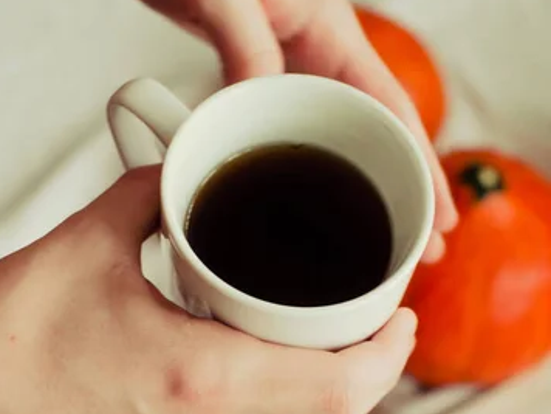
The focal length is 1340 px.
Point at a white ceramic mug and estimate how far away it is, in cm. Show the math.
Location: (260, 127)
Edges: (121, 90), (412, 270)
Size in pixels = sqrt((412 - 121)^2 + (270 - 90)^2) = 342 px
Physical size ≈ 10.3 cm
Depth = focal length * physical size / size in pixels = 1340 * 10.3 / 342 = 40.4 cm
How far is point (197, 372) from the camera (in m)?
0.412
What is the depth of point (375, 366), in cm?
41.8
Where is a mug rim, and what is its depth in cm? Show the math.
Location: (282, 309)
Edges: (161, 194), (434, 203)
Size in pixels = sqrt((434 - 161)^2 + (203 - 194)^2) = 273 px
Physical size ≈ 7.7 cm
Depth = focal length * physical size / size in pixels = 1340 * 7.7 / 273 = 37.8 cm
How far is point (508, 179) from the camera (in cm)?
62.4
